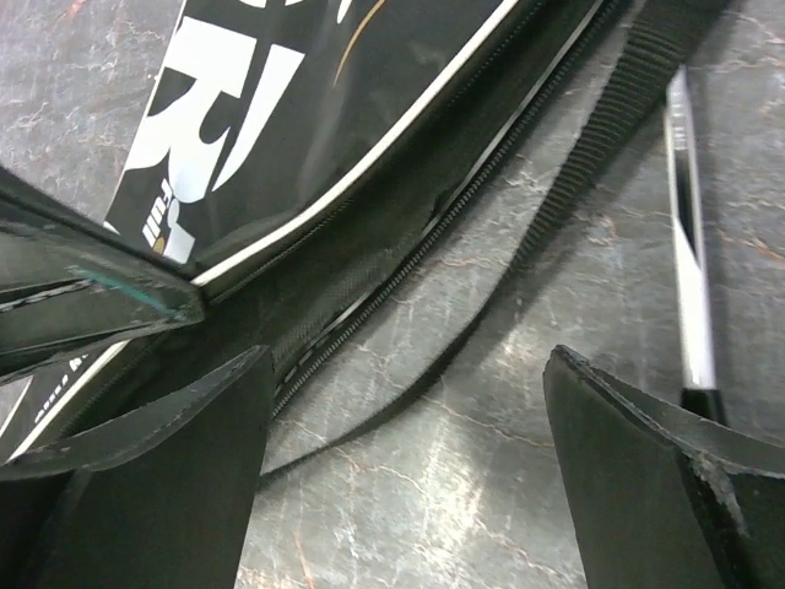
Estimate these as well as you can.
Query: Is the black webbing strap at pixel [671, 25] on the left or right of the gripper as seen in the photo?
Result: right
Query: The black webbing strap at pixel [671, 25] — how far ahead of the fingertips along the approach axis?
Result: 3.3 inches
